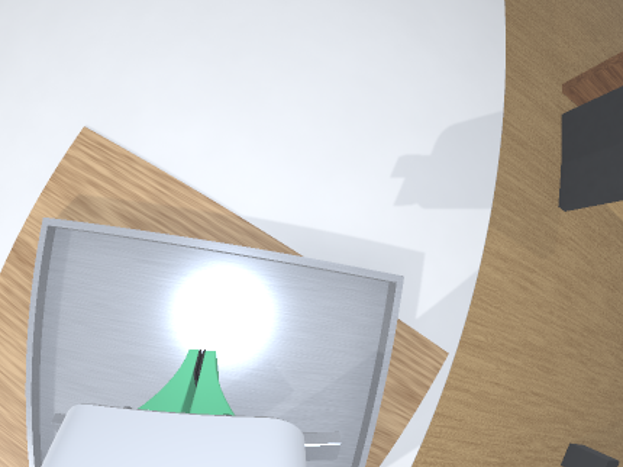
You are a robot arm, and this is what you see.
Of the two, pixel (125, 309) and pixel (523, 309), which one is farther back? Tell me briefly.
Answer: Pixel (523, 309), I'd say.
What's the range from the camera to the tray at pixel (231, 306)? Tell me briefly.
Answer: 24 centimetres.
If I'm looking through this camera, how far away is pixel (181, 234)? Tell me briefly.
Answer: About 24 centimetres from the camera.
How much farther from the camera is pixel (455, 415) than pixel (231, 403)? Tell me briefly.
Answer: 91 centimetres, approximately.
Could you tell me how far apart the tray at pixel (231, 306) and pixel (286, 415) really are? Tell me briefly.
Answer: 9 centimetres
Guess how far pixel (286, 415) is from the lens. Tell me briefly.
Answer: 24 centimetres or so.
